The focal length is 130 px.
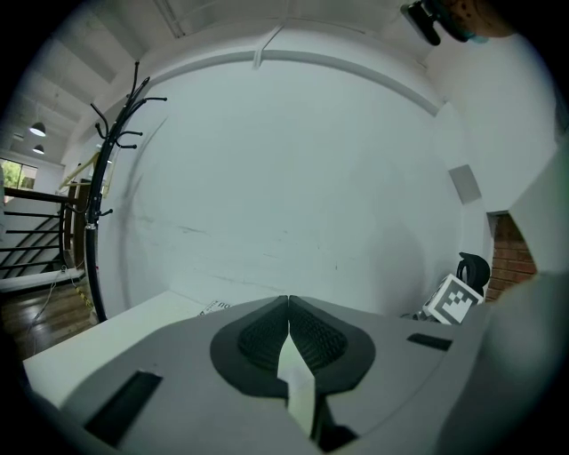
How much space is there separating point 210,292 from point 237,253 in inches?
7.91

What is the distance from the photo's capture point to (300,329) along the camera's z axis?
0.082m

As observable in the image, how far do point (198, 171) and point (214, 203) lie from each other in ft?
0.549

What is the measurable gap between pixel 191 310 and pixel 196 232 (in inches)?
11.55

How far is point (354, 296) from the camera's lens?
1.472ft

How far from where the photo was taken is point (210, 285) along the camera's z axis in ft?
1.479

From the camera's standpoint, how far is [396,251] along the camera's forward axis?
0.452m

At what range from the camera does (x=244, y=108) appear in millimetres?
471

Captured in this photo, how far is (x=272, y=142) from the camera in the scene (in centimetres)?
46.5

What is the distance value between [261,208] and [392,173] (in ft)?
1.830

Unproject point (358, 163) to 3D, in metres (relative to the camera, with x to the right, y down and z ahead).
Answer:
(0.283, -0.253, 0.462)

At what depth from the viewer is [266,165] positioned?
46.2 cm

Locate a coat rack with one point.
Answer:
(99, 176)

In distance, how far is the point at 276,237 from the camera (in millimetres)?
455

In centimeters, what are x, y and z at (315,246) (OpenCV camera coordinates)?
(9.8, 6.3, 45.4)
